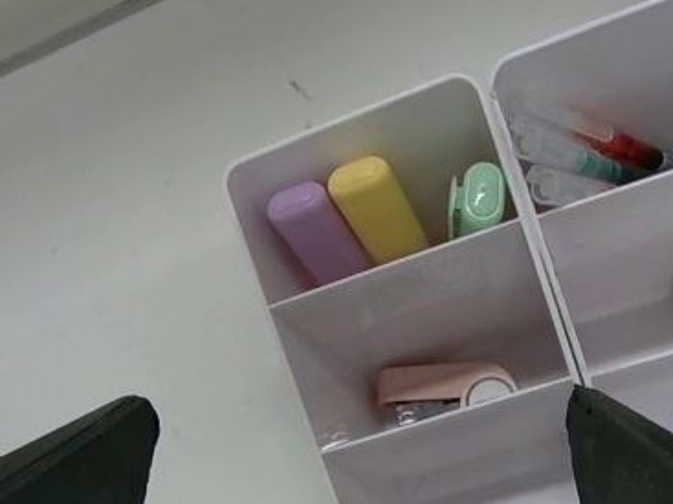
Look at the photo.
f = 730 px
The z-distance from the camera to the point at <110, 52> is 516 mm.
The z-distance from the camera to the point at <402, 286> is 261 mm.
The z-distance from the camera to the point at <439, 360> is 329 mm.
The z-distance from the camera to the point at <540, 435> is 280 mm.
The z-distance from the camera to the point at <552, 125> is 243 mm.
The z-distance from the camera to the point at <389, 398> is 321 mm.
